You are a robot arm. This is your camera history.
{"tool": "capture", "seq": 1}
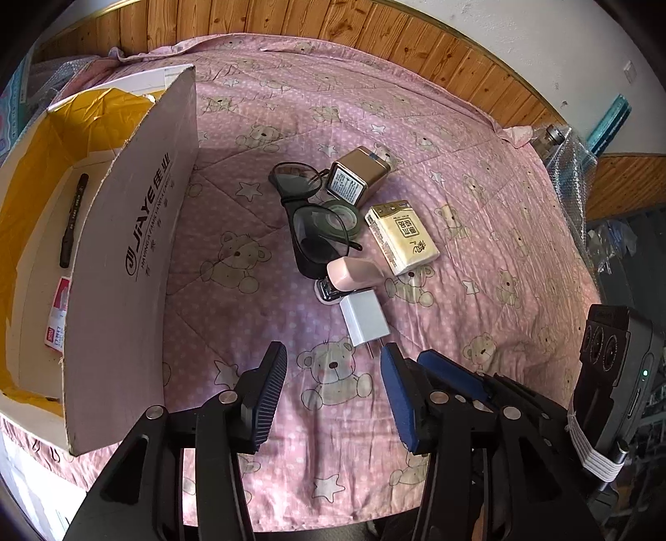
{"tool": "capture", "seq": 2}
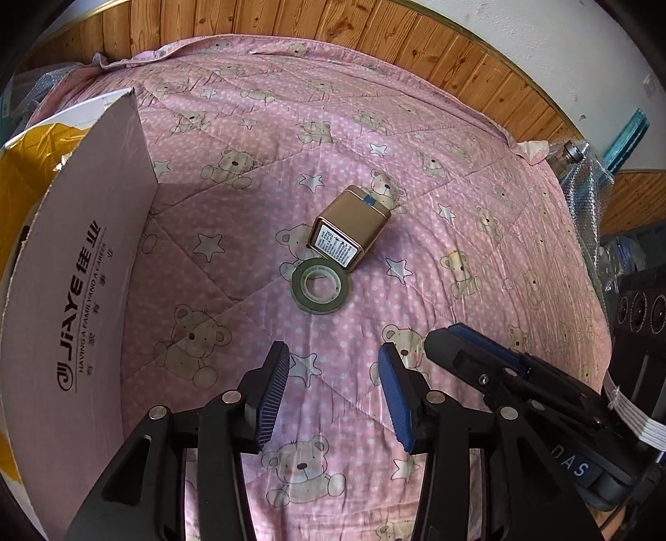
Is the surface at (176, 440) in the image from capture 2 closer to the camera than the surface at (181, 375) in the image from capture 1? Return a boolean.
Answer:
True
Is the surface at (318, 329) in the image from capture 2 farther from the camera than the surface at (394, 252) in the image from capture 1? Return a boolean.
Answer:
False
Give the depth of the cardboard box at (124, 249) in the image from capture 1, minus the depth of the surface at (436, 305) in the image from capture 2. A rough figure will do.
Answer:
-5 inches.
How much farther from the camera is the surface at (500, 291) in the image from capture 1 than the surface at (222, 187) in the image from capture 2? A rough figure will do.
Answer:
3 inches.
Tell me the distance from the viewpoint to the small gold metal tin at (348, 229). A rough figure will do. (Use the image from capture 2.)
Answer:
8 inches.
